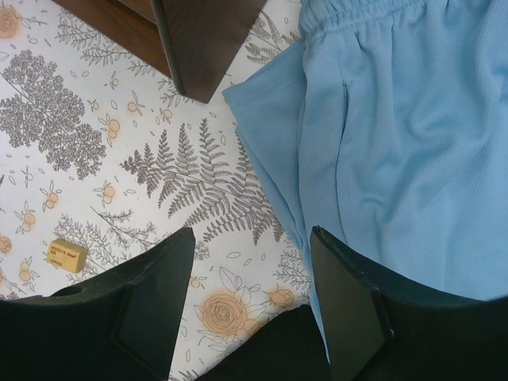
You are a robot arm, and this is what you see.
### How far is the speckled tan block beyond where the jaws currently end, along the gripper axis?
0.059 meters

### From the fingertips, how far forward (along the gripper axis) is the light blue cloth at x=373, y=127?
0.082 meters

### Do we move right or left to line up with the light blue cloth?
right

### Is the speckled tan block located on the left relative to the gripper in this image? (yes/no)
yes

